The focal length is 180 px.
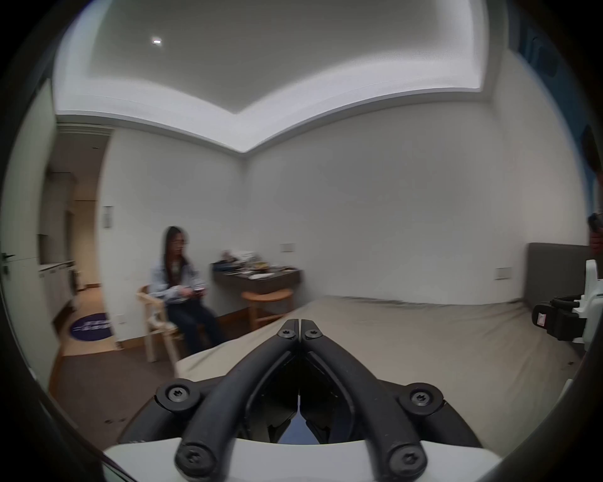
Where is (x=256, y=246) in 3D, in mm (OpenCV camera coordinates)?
(-611, 62, 2375)

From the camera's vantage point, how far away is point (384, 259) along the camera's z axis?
4.776 feet

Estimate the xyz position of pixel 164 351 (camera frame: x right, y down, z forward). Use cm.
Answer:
(-148.2, 119.0, 130.2)

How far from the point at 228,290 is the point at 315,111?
249.6 centimetres

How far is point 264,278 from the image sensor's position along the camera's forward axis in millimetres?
1549

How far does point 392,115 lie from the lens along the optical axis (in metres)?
1.318

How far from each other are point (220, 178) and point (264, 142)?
761 millimetres

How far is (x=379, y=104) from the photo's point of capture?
1.287m

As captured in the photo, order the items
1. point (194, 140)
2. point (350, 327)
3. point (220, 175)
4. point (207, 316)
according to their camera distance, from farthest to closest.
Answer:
1. point (220, 175)
2. point (194, 140)
3. point (207, 316)
4. point (350, 327)

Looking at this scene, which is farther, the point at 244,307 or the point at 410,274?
the point at 244,307

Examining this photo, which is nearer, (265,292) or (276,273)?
(265,292)

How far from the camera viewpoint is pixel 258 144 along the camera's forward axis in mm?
2143

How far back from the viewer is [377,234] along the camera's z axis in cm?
149.2

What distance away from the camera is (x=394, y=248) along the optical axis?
4.600ft

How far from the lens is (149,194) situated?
4.724 ft

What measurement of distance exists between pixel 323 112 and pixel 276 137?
67.1 centimetres

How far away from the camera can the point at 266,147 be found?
2215 mm

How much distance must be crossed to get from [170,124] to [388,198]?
8.326 ft

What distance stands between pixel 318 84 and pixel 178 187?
6.564 feet

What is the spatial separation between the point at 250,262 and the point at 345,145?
1.749 meters

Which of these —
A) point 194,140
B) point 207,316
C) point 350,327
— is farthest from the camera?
point 194,140

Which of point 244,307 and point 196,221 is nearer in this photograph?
point 196,221

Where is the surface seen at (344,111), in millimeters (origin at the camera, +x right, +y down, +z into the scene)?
(438, -1338, 1486)
